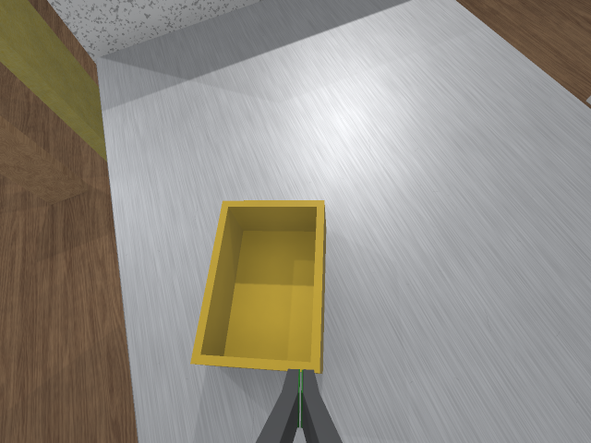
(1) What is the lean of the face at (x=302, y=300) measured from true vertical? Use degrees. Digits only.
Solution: 90
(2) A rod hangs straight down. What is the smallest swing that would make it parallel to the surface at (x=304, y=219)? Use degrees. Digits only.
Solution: 0
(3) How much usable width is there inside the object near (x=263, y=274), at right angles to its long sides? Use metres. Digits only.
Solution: 0.082
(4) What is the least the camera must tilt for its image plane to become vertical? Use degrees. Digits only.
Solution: 62
